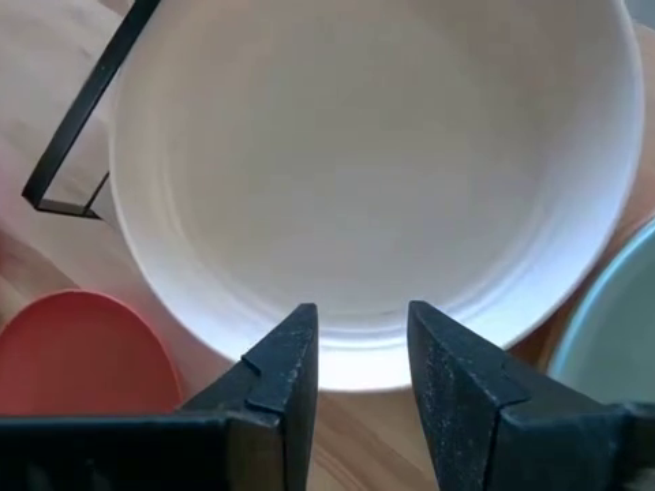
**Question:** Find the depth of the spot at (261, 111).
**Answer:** 20.4 centimetres.

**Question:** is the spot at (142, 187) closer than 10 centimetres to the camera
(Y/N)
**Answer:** N.

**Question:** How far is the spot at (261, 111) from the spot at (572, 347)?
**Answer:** 15.7 centimetres.

